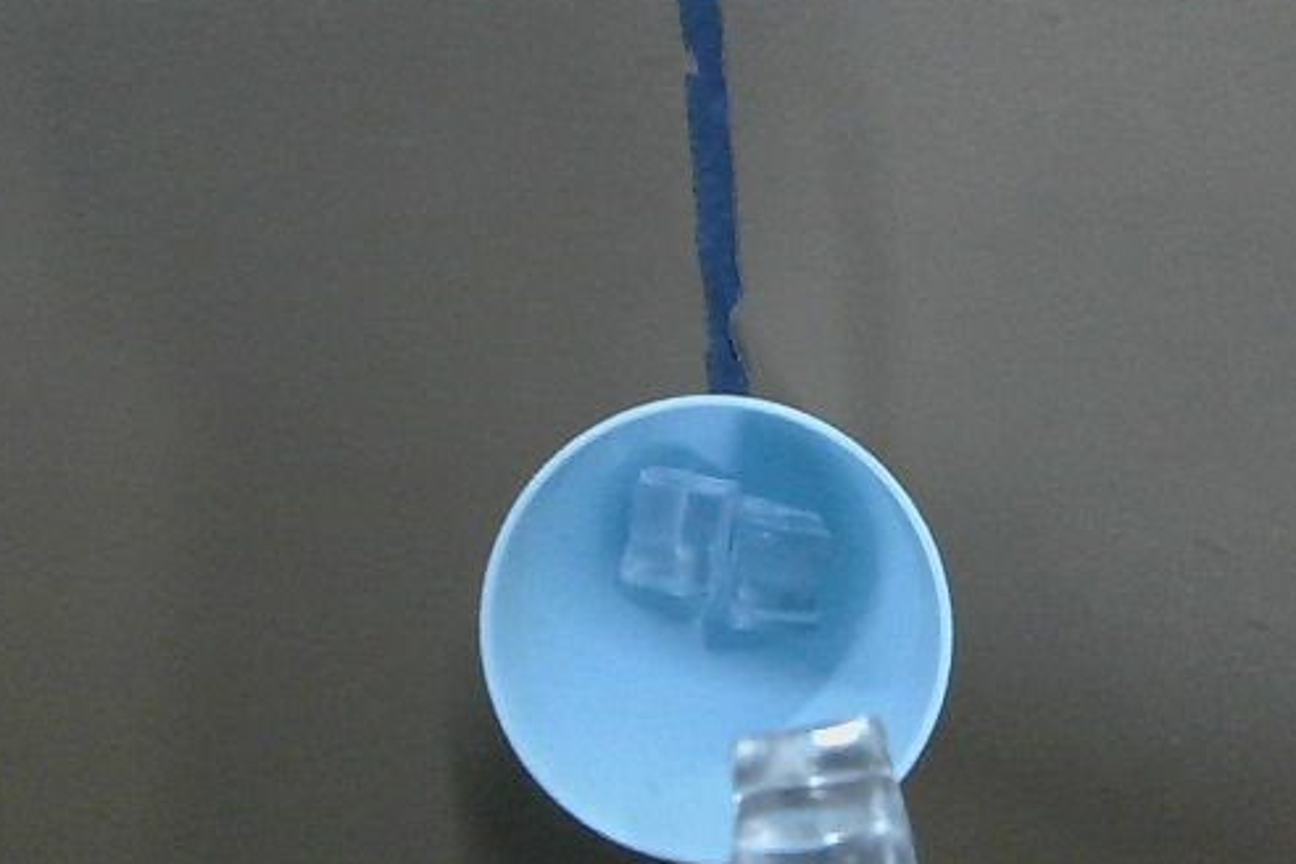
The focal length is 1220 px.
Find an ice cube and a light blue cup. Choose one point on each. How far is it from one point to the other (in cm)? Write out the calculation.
Ice cube: pixel (820, 825), depth ≈ 15.1 cm
Light blue cup: pixel (570, 707), depth ≈ 22.1 cm
Difference in the image plane ≈ 4.1 cm
Depth difference = 22.1 - 15.1 = 7.0 cm
Straight-line distance = √(difference in the image plane² + depth difference²) = √(4.1² + 7.0²) = 8.1 cm
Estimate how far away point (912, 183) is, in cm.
27.6
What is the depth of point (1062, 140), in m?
0.274
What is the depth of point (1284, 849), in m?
0.275
